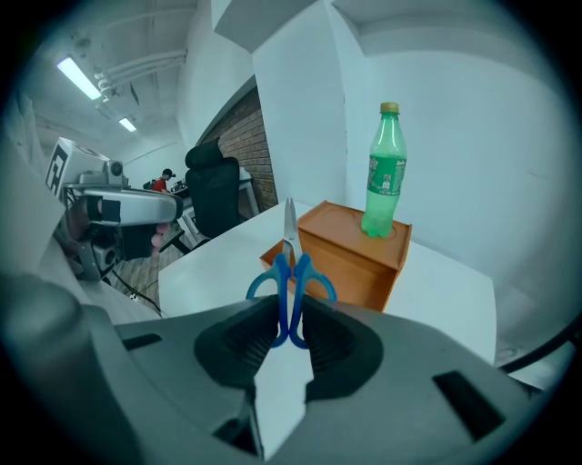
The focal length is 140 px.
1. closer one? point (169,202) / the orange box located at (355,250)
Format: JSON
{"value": "point (169,202)"}
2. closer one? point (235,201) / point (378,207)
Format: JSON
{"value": "point (378,207)"}
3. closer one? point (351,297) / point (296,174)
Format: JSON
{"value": "point (351,297)"}
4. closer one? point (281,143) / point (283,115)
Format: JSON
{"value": "point (283,115)"}
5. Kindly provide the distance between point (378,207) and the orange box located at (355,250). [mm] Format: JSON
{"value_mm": 91}
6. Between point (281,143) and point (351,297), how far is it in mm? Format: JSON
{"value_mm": 595}
